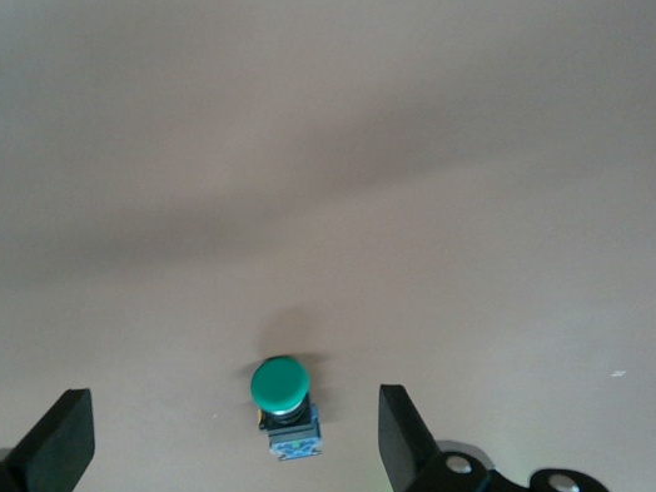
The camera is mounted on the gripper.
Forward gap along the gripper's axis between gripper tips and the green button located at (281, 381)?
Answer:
About 0.14m.
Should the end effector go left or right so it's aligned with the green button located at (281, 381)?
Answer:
Easy: right.
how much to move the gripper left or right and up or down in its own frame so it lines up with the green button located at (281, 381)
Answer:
You'd move 0.02m to the right and 0.06m down.
